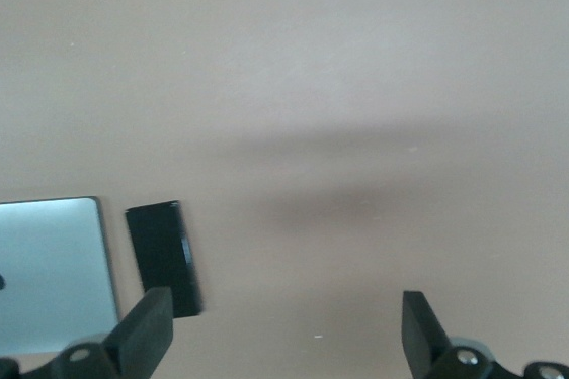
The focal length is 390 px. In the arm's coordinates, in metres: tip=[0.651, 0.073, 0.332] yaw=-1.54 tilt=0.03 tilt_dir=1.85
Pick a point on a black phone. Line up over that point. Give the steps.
Black phone: pixel (156, 225)
Spot straight below the gripper: (315, 171)
Gap right in the image ≈ -0.208 m
Gap up in the image ≈ -0.071 m
Image right, in the arm's axes = (cos(yaw), sin(yaw)) = (cos(-1.54), sin(-1.54)) = (0.031, -1.000)
Image up, in the arm's axes = (-sin(yaw), cos(yaw)) = (1.000, 0.031)
Move = gap right × image right + gap up × image up = -0.208 × (0.031, -1.000) + (-0.071) × (1.000, 0.031) = (-0.077, 0.206) m
Target = tip + move = (0.651, 0.073) + (-0.077, 0.206) = (0.574, 0.279) m
Distance to move = √((-0.077)² + 0.206²) = 0.220 m
Lined up before moving (within 0.02 m)? 0.220 ≥ 0.02, so no
